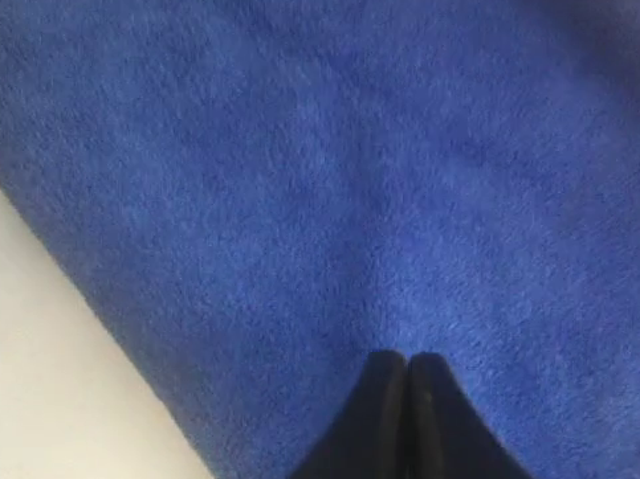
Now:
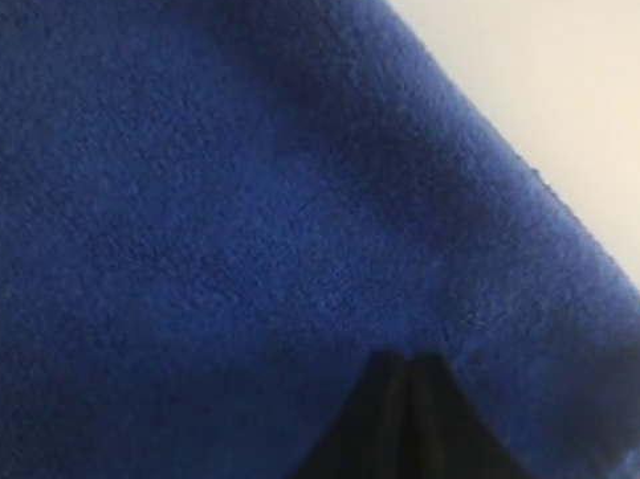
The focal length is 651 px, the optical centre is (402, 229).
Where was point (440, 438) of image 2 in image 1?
on the gripper
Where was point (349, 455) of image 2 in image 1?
on the gripper
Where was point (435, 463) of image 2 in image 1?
on the gripper
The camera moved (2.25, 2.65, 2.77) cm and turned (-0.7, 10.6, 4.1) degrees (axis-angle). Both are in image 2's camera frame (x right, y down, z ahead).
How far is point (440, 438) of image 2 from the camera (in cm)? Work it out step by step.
In image 1: it moves with the camera, so can't triangulate
Depth ≈ 8.6 cm
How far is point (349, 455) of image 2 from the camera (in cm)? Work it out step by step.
In image 1: it moves with the camera, so can't triangulate
Depth ≈ 8.2 cm
